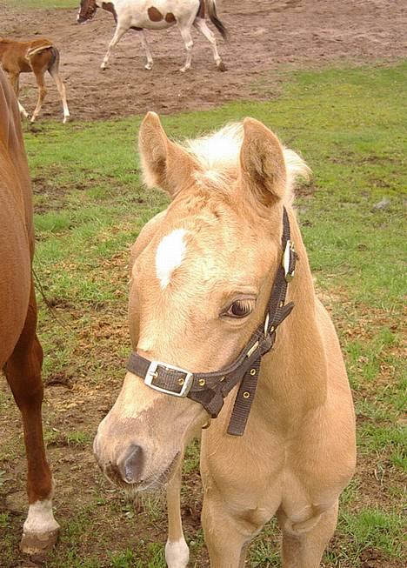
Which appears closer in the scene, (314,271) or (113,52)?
(314,271)

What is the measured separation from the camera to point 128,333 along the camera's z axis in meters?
4.35

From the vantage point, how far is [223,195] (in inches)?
64.7

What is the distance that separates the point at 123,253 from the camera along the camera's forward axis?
546cm

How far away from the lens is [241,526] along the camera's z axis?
2.25 m

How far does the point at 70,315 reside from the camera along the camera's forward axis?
4602mm

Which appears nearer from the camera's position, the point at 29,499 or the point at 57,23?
the point at 29,499

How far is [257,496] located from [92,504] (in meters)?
1.22

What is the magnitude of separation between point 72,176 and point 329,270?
11.3 feet

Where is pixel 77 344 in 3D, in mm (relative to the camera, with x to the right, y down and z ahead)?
(-747, 362, 4254)

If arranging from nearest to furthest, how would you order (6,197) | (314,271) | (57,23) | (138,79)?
1. (6,197)
2. (314,271)
3. (138,79)
4. (57,23)

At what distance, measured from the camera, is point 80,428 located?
11.7ft

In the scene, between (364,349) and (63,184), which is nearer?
(364,349)

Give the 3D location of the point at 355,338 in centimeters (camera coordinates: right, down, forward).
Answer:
(90, 32, 424)

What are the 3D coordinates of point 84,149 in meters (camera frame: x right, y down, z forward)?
(-1.42, -1.62, 8.58)

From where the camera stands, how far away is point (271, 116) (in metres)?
10.5

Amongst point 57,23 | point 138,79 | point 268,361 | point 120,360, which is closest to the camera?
point 268,361

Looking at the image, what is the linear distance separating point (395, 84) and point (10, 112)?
11.0 meters

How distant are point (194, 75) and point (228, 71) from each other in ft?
2.45

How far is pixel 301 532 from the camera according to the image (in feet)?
7.59

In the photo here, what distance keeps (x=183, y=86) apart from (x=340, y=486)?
11455mm

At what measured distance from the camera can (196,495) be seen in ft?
10.3

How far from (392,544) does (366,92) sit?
10.8 meters
